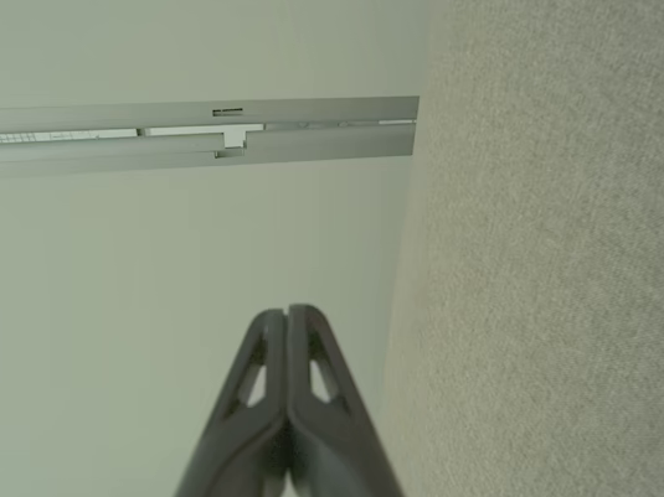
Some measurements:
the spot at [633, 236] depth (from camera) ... 20.2 centimeters
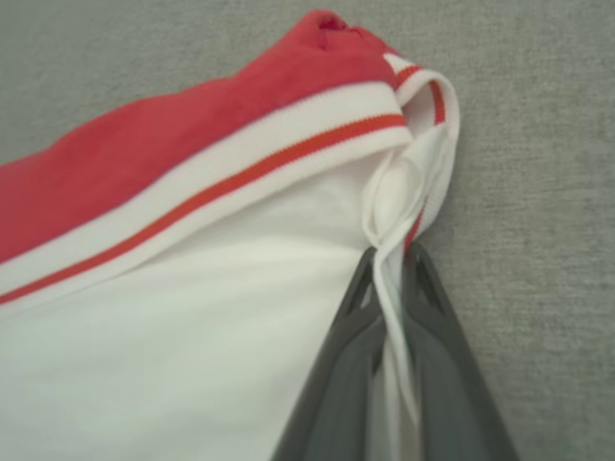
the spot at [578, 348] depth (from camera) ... 7.5 centimeters
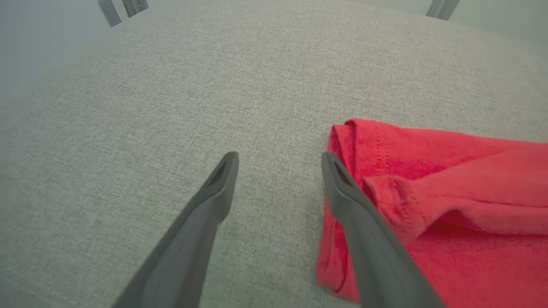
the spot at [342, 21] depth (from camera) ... 26.5 centimeters
